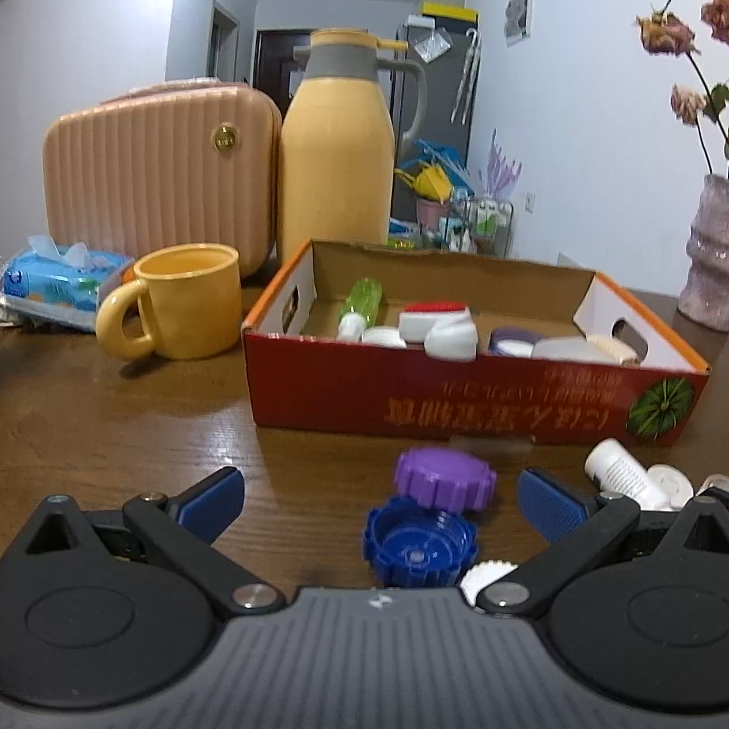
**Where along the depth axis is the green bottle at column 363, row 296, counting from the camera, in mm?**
The depth is 407 mm.

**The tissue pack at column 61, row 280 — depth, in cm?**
About 33.3 cm from the camera.

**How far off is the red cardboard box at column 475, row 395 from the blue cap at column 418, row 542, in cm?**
About 9.9 cm, straight-line.

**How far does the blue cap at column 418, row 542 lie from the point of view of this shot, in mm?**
About 195 mm.

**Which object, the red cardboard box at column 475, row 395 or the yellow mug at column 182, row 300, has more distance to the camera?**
The yellow mug is more distant.

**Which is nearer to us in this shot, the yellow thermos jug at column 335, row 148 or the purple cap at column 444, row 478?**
The purple cap.

